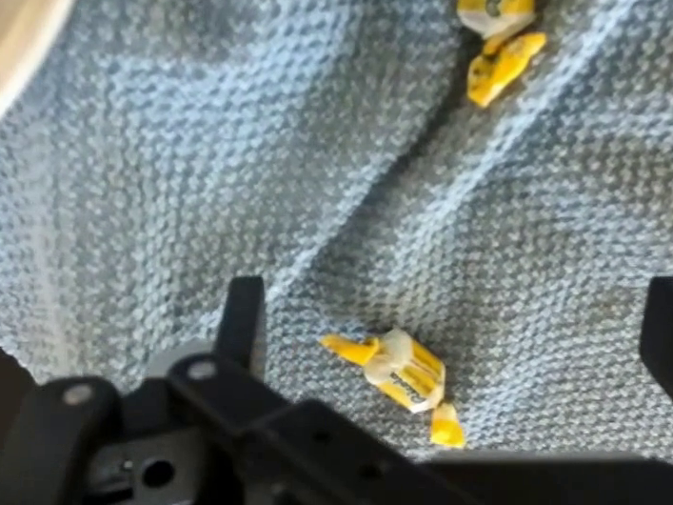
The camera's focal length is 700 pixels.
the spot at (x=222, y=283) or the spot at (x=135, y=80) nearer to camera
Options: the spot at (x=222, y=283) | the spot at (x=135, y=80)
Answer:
the spot at (x=135, y=80)
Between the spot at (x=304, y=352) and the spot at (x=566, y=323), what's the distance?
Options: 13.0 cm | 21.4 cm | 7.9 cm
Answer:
7.9 cm
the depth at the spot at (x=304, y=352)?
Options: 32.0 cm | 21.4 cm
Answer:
21.4 cm
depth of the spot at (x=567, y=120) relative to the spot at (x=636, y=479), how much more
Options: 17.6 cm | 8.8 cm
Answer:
8.8 cm
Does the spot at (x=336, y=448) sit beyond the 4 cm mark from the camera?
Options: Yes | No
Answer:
Yes
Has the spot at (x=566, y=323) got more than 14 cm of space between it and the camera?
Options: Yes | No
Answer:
Yes
